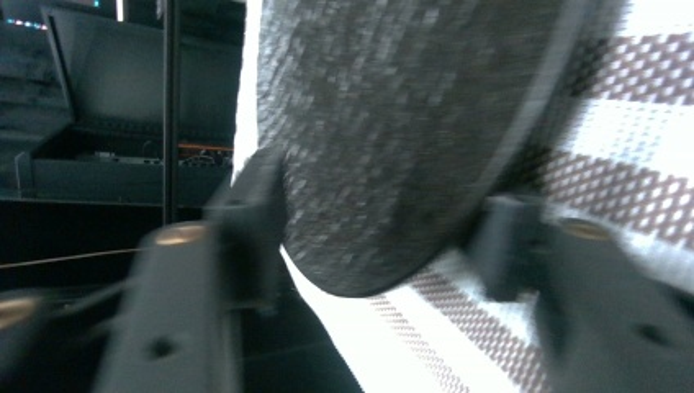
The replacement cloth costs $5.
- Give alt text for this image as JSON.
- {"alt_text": "Gripper fingers near a dark rounded object above a striped, checked cloth"}
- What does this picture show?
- A blurry close view past gripper fingers shows a dark, textured, rounded object over a white cloth with brownish checked stripes, with an open dark case in the background.
- Depth estimate for pixel 473,45, please.
- 8.6 centimetres
- Determine whether the point near 393,123 is located at a distance greater than 8 centimetres from the camera. True or false?
- true
- Any idea how far pixel 558,33 is from pixel 609,218?
- 3.7 centimetres
- Between the point near 393,123 and pixel 455,128, how far is it?
- 2.3 centimetres
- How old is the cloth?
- Can't tell from the photo.
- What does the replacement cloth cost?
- The replacement cloth costs $5.
